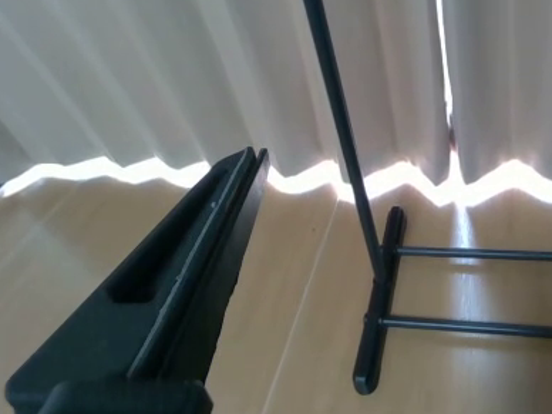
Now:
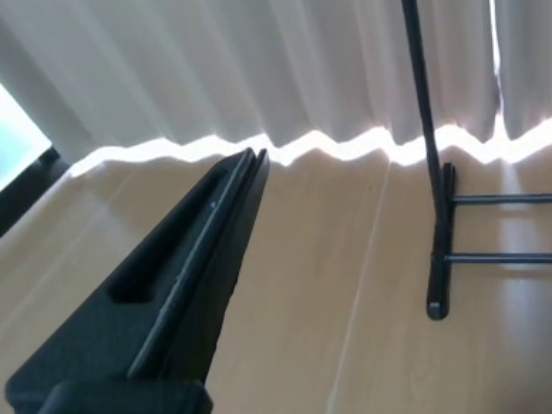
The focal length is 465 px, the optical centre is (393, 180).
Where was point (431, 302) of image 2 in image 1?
[357, 375]
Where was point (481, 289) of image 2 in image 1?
[415, 361]
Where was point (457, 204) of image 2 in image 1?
[401, 256]
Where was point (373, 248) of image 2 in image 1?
[306, 301]
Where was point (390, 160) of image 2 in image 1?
[338, 198]
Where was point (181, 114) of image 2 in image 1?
[117, 134]
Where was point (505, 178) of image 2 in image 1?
[458, 227]
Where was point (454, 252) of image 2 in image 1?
[391, 314]
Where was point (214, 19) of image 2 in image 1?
[144, 41]
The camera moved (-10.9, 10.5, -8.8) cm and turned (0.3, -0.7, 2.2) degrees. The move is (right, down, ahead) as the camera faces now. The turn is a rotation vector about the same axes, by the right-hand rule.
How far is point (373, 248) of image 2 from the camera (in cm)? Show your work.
In image 1: (306, 301)
Lens distortion: small
With the camera's turn undone = (306, 301) rotated by (-0.3, 0.7, -2.2) degrees = (316, 306)
Shift in y = 306 - 248 = 58 px
Pixels from centre = 306 - 180 = 126 px
Depth = (focal length · move down - pixels from centre · move ahead) / shift = (465 · 10.5 - 126 · (-8.8)) / 58 = (4882.5 - (-1108.8)) / 58 = 5991.3 / 58 = 103.3 cm
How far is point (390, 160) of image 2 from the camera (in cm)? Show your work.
In image 1: (338, 198)
Lens distortion: small
With the camera's turn undone = (338, 198) rotated by (-0.3, 0.7, -2.2) degrees = (345, 202)
Shift in x = 345 - 390 = -45 px
Pixels from centre = 345 - 393 = -48 px
Depth = (focal length · move right - pixels from centre · move ahead) / shift = (465 · (-10.9) - (-48) · (-8.8)) / (-45) = (-5068.5 - 422.4) / (-45) = -5490.9 / (-45) = 122.0 cm
